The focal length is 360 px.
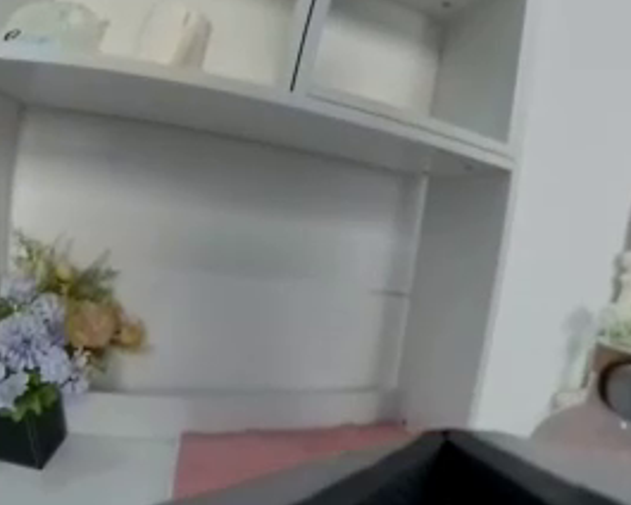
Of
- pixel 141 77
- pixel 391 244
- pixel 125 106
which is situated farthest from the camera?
pixel 391 244

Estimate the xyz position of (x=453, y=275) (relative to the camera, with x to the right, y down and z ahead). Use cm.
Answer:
(19.0, 3.2, 47.2)

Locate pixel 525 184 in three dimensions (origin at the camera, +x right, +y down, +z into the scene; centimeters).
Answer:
(39.5, -13.6, 60.2)

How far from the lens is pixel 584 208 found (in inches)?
25.67

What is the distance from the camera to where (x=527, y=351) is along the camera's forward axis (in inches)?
26.08

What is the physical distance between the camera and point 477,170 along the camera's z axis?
0.41m

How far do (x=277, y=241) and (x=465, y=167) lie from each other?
282 millimetres

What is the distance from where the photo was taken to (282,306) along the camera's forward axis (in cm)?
54.5

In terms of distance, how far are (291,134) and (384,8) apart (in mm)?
291

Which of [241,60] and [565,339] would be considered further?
[565,339]

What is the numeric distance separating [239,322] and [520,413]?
0.65 metres

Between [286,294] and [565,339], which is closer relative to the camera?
[286,294]

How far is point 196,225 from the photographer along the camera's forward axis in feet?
1.66

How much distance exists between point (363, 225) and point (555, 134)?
0.46 metres

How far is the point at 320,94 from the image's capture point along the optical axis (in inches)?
12.61

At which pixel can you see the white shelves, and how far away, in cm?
(227, 10), 46.4 cm

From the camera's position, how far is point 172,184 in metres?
0.49

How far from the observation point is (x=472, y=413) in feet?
1.33

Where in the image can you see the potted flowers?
[39,346]
